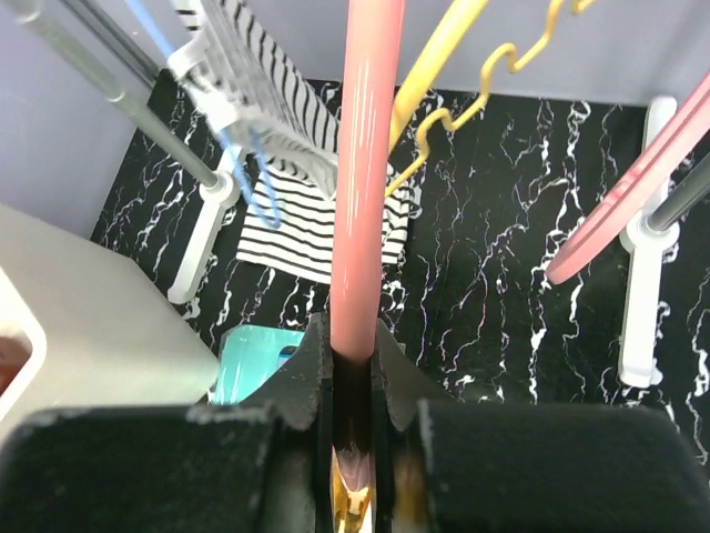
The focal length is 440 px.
Camera distance of point (54, 404)? Reply in plain English.
Answer: Approximately 39.1 cm.
Camera distance of point (78, 207)? Reply in plain English.
Answer: Approximately 72.4 cm.
Camera distance of point (423, 334)? Reply in plain English.
Answer: Approximately 56.6 cm.
Camera distance of point (444, 225)? Reply in plain English.
Answer: Approximately 60.1 cm.
Camera distance of point (168, 217)? Reply in plain English.
Answer: Approximately 70.8 cm.
Camera distance of point (310, 337)? Reply in plain English.
Answer: Approximately 12.4 cm.
